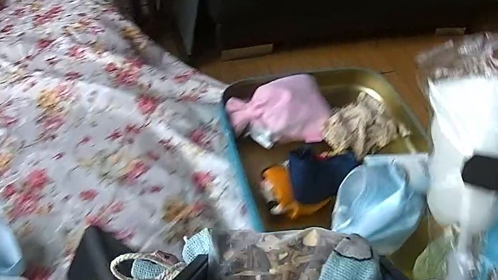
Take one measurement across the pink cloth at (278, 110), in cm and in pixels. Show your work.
Physical size ≈ 6.4 cm
Edges: (268, 82), (290, 141)
Size in pixels = √((290 − 268)² + (141 − 82)²) = 63 px
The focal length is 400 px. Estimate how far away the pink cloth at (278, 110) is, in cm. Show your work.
Depth = focal length × physical size ÷ size in pixels = 400 × 6.4 ÷ 63 = 40.6 cm
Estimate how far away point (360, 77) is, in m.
0.466
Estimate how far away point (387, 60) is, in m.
1.154
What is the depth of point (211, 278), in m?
0.115
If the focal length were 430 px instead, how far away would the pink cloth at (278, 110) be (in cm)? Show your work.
Depth = focal length × physical size ÷ size in pixels = 430 × 6.4 ÷ 63 = 43.7 cm
